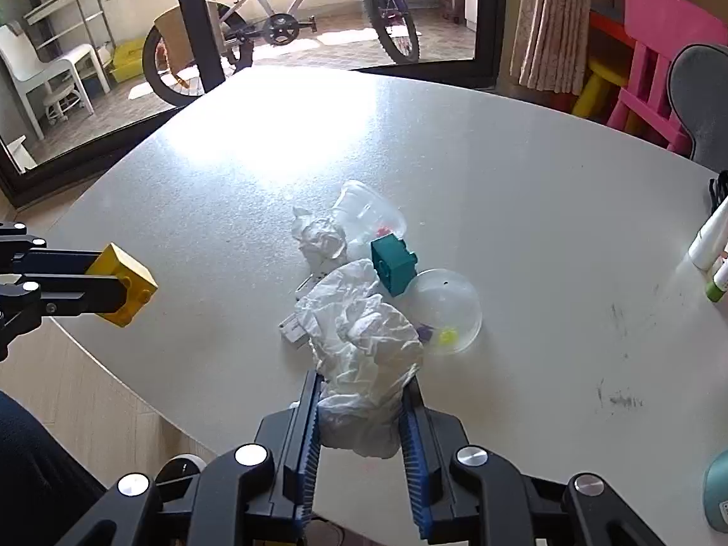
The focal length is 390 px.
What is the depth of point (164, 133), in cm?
50.5
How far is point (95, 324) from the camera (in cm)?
29.6
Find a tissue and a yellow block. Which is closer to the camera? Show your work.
Tissue: pixel (366, 349), depth: about 10.4 cm
Yellow block: pixel (112, 261), depth: about 16.5 cm
Depths: 10.4 < 16.5
Closer: tissue
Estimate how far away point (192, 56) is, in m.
1.284
